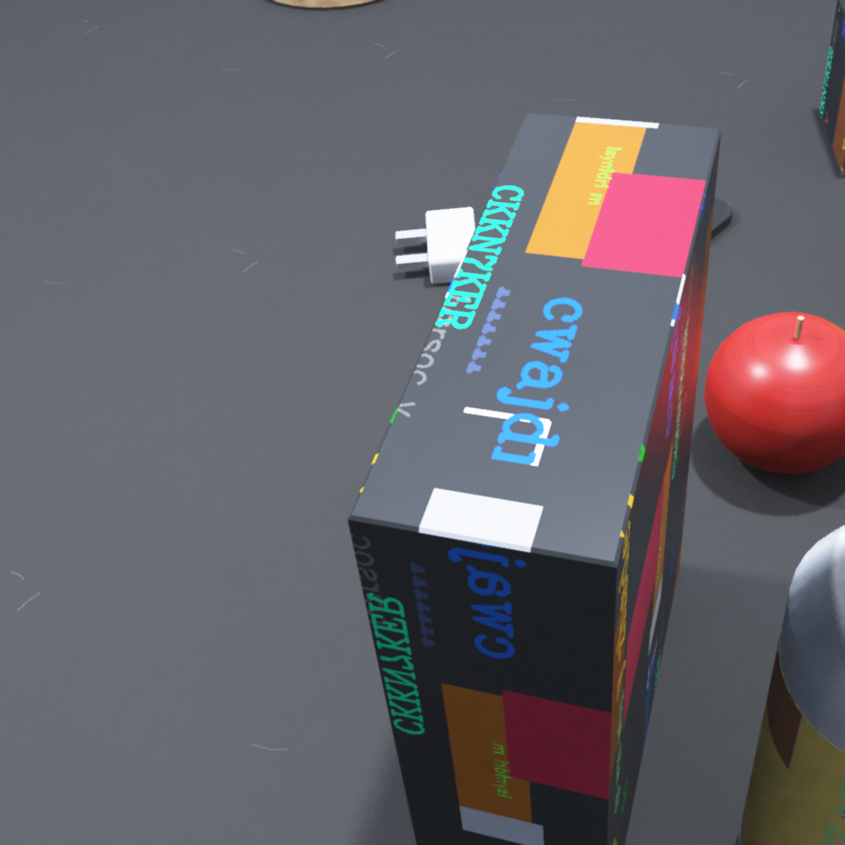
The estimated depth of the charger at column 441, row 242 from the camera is 642 mm.
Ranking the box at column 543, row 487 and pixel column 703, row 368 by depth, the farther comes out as pixel column 703, row 368.
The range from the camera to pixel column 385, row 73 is 807 mm.
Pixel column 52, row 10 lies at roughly 919 mm from the camera.
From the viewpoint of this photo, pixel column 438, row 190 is 707 mm away.
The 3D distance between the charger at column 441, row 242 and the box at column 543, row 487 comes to 395 mm.
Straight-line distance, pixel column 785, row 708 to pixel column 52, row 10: 805 mm.
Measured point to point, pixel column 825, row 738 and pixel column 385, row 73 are 603 mm apart.
